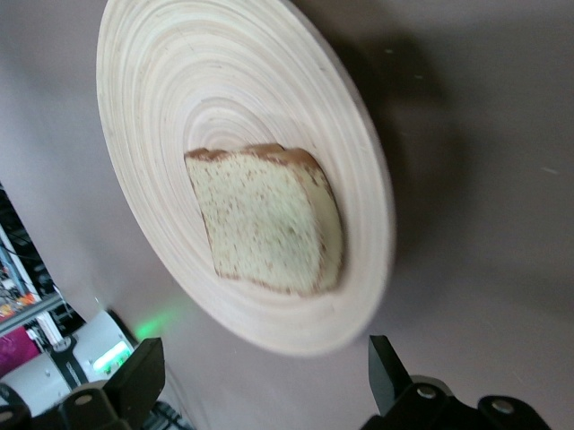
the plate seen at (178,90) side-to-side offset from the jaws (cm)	left by 7.6
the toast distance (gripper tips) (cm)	10.0
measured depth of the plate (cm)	27.5
